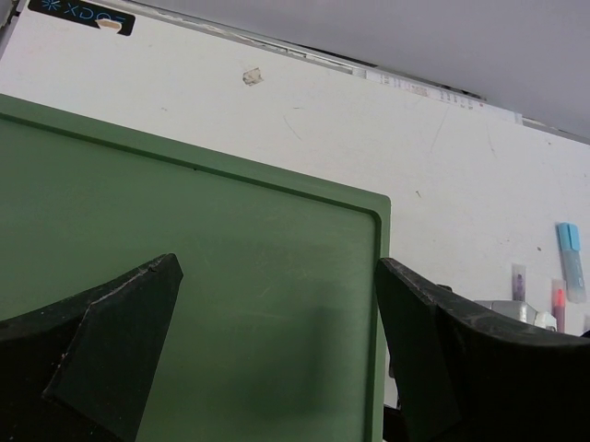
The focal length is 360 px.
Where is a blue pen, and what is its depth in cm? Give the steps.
Location: (568, 234)
Opposite edges: (566, 223), (578, 302)
Span in pixels = sqrt((578 - 566)**2 + (302 - 223)**2) = 80 px
True span ~ 11.5 cm
Depth = focal length * true span / span in pixels = 360 * 11.5 / 80 = 51.8 cm
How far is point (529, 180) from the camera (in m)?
0.56
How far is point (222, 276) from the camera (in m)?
0.16
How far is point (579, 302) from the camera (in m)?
0.50
